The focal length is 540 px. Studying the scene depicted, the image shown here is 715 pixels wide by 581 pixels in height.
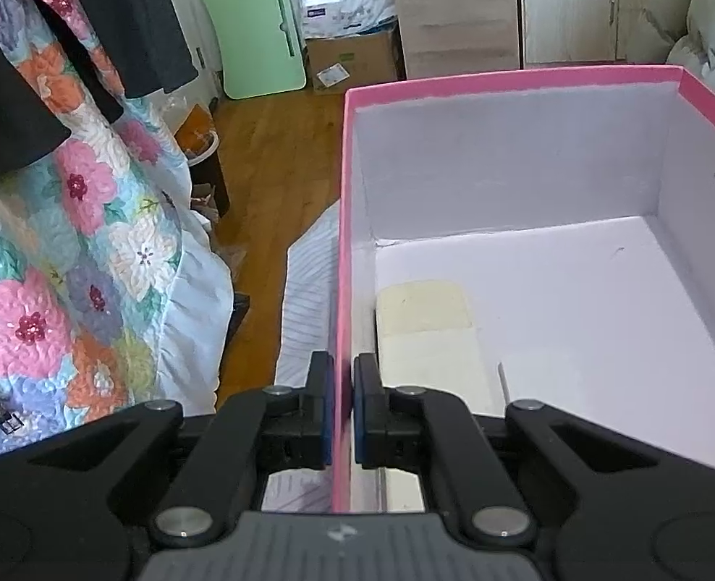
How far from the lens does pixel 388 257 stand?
0.34 metres

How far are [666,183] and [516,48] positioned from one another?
1.79m

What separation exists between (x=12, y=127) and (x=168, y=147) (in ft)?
1.46

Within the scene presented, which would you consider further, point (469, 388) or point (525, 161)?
point (525, 161)

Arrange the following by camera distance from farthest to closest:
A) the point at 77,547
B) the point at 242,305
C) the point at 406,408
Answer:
the point at 242,305, the point at 406,408, the point at 77,547

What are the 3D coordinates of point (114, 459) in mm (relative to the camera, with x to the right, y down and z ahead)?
(-36, 26, 72)

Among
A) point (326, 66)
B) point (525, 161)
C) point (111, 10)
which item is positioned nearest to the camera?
point (525, 161)

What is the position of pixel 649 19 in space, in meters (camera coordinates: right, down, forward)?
(0.778, -0.687, 1.134)

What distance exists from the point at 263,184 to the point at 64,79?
101.7 cm

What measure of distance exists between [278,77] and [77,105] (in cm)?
158.6

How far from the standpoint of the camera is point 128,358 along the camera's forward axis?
0.90 metres

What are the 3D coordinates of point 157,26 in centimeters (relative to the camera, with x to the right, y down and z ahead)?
(-30.5, -39.9, 71.3)

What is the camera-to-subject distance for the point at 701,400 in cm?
23.1

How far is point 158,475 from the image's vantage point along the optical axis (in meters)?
0.08

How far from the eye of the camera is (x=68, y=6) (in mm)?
702

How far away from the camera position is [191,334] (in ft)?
3.48

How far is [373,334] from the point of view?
27.4 cm

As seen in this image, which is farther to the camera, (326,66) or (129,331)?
(326,66)

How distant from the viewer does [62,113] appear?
0.81m

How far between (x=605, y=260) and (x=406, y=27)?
1793 mm

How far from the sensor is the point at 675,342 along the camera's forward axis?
0.850 feet

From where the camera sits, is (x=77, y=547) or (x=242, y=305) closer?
(x=77, y=547)

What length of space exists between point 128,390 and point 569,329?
0.78m
